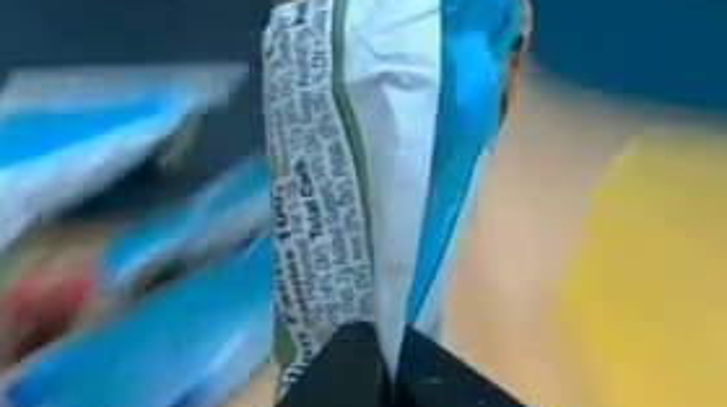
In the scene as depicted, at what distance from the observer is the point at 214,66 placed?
358 mm

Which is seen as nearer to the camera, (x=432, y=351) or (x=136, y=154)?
(x=432, y=351)

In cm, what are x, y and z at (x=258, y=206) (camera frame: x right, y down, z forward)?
(-3.5, 0.1, 27.2)

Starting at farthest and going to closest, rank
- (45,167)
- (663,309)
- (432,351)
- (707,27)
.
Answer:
(707,27)
(663,309)
(45,167)
(432,351)

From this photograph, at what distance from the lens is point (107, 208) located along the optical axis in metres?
0.283

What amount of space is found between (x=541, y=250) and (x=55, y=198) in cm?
19.5

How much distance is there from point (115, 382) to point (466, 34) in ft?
0.476

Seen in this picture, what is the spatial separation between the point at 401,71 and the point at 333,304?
0.031m

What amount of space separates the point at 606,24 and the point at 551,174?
0.076 meters

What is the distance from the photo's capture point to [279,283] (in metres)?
0.114

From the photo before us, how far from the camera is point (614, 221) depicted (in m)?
0.286

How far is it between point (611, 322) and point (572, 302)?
2.5 cm

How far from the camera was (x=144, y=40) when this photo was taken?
1.164ft

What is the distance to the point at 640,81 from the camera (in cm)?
43.3

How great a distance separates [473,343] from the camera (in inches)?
11.75

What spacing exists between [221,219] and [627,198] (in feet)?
0.432

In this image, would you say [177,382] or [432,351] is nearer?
[432,351]

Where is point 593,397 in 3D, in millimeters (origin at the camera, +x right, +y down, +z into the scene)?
(79, 68, 298)

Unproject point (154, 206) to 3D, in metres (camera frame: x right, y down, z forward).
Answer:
(-0.074, 0.001, 0.290)

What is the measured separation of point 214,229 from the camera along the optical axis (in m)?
0.259

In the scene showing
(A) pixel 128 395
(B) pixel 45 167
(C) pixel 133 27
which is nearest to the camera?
(A) pixel 128 395

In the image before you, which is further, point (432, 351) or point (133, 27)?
point (133, 27)

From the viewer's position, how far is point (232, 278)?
25.2 centimetres
